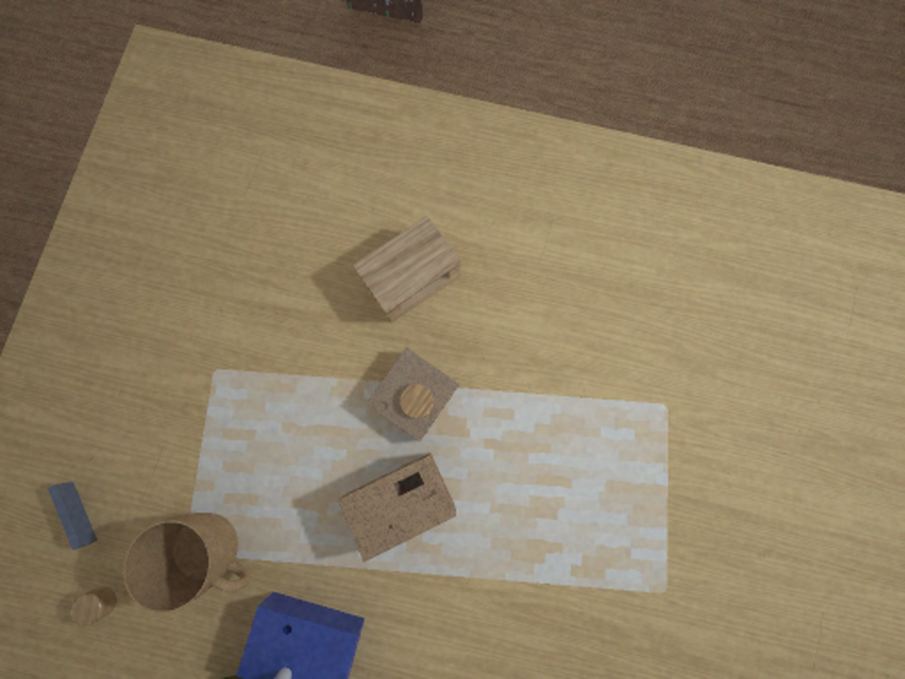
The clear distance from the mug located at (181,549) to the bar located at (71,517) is 3.1 inches.
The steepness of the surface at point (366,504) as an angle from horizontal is 0°.
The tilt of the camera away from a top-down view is 10°.
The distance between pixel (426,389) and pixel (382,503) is 4.8 inches.
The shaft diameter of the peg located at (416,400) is 1.4 inches.
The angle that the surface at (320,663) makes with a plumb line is 90°.
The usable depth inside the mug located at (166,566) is 2.8 inches.
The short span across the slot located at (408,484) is 0.5 inches.
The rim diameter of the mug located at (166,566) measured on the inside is 3.1 inches.
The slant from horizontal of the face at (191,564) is 1°.
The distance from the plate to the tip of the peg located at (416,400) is 0.4 inches.
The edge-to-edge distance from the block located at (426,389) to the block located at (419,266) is 1.5 inches.
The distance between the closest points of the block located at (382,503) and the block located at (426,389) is 0.7 inches.
